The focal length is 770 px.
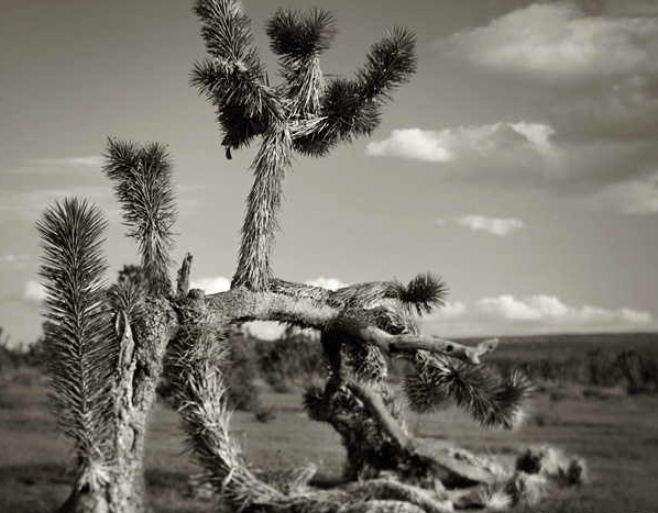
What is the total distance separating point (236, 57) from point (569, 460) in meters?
7.11

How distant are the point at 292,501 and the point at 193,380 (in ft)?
5.93

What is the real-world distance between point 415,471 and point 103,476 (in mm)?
4117

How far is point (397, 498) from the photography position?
356 inches

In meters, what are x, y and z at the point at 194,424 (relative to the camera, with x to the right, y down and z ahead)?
(-1.59, 1.99, 9.02)

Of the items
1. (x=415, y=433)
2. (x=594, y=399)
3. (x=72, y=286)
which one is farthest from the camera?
(x=594, y=399)

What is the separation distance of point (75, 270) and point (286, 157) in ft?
9.77

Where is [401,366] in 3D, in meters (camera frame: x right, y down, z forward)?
(1.01, 1.55, 10.77)

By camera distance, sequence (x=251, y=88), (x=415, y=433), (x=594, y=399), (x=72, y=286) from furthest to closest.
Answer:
1. (x=594, y=399)
2. (x=415, y=433)
3. (x=251, y=88)
4. (x=72, y=286)

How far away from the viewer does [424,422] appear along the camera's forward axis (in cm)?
1918

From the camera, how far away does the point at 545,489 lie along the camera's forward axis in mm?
9909

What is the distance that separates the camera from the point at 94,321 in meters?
7.95

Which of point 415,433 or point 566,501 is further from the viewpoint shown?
point 415,433

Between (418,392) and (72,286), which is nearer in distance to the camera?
(72,286)

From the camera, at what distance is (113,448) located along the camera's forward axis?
8108 mm

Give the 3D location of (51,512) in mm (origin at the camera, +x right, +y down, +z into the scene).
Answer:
(-3137, 2894, 8596)

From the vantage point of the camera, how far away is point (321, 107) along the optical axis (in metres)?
9.93

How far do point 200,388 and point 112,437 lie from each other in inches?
48.6

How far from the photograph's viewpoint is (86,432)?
7871mm

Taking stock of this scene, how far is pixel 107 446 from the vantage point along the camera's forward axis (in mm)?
8076

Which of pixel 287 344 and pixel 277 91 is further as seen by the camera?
pixel 287 344

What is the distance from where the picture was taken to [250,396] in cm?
1897

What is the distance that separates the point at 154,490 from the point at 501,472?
15.4 feet
